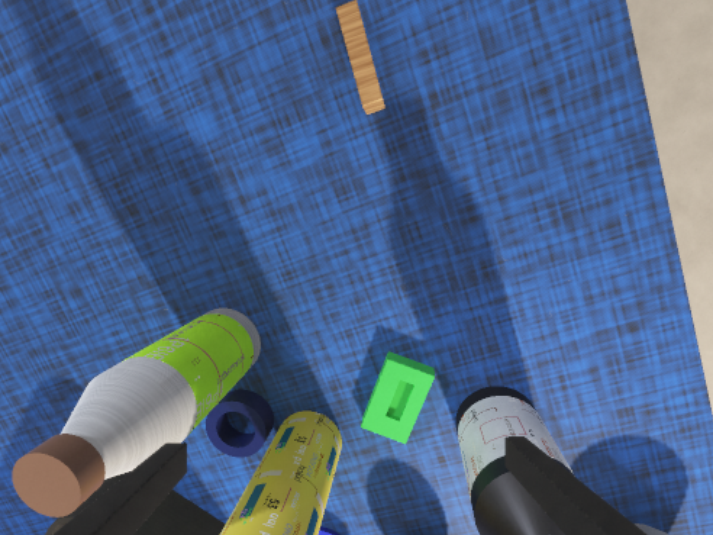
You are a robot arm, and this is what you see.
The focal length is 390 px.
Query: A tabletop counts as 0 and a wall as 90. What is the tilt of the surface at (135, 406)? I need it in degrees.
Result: 65
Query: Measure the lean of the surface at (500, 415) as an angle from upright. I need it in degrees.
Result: 0
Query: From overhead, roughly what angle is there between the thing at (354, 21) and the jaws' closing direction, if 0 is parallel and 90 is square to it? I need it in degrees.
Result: 73
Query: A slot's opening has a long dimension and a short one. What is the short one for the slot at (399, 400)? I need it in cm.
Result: 1.1
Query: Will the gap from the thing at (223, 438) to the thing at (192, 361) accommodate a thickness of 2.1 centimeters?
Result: Nope.
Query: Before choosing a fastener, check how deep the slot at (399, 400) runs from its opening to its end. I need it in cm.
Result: 0.5
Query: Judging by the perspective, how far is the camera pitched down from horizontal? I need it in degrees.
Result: 77
